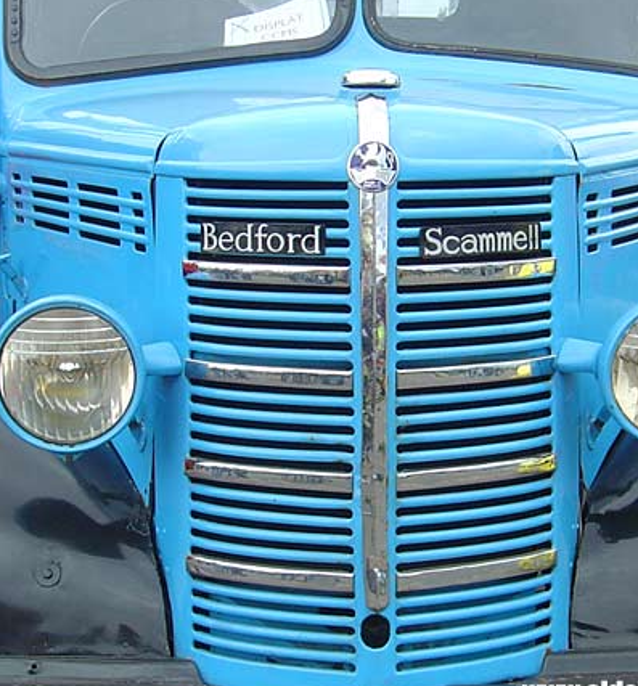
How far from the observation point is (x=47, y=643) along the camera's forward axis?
276cm

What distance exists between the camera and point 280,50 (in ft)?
11.7

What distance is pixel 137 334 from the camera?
299 cm

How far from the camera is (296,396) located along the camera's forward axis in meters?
2.71

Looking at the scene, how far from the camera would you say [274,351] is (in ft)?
8.91

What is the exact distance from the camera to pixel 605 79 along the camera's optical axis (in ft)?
12.2

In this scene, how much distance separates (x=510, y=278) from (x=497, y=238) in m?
0.09

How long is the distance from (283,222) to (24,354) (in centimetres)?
55

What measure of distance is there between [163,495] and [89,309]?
18.3 inches

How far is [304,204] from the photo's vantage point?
2.68 meters

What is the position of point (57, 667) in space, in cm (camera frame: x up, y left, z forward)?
(-62, 50, 272)

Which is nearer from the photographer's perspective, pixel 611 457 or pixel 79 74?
pixel 611 457

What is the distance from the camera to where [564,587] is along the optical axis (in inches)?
113

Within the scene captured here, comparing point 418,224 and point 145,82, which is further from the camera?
point 145,82

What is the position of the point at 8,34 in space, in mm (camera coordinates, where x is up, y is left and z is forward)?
(853, 858, 3893)

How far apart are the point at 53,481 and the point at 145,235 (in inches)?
21.5

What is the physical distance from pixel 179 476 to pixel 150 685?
414 millimetres

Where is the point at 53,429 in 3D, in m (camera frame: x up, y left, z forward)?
(-0.17, 0.51, 2.71)

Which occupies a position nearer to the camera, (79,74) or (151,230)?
(151,230)

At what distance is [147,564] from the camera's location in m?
2.87

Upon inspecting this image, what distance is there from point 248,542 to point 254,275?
53 centimetres
